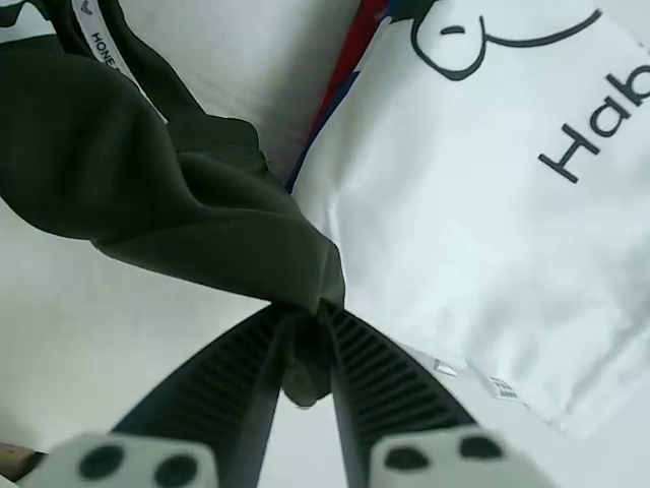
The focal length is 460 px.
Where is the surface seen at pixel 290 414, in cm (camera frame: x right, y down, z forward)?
(-2.3, 9.2, 24.9)

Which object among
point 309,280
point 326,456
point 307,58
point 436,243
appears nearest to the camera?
point 309,280

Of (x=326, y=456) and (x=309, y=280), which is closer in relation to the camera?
(x=309, y=280)

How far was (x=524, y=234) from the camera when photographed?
0.569 feet

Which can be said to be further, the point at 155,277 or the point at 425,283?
the point at 155,277

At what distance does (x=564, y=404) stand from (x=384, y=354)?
0.380ft

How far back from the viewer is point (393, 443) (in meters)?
0.077

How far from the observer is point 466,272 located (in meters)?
0.171

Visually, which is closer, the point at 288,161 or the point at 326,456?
the point at 288,161

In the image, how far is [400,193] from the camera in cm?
15.6

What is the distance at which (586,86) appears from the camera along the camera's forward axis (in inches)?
6.38

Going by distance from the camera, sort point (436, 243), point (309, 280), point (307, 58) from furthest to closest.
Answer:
1. point (307, 58)
2. point (436, 243)
3. point (309, 280)

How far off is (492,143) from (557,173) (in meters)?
0.030

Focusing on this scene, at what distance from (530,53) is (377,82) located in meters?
0.053

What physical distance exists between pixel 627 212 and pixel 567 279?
0.109 ft

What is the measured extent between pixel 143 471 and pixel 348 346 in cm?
5.4

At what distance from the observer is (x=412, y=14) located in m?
0.148

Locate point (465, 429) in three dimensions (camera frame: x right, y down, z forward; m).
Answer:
(0.023, 0.032, 0.080)

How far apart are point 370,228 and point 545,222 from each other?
0.229 ft

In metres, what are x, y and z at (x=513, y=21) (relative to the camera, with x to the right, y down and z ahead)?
(0.059, -0.073, 0.150)

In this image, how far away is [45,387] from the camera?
0.741 ft

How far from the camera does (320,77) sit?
0.204 metres

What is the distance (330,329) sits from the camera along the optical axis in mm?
118
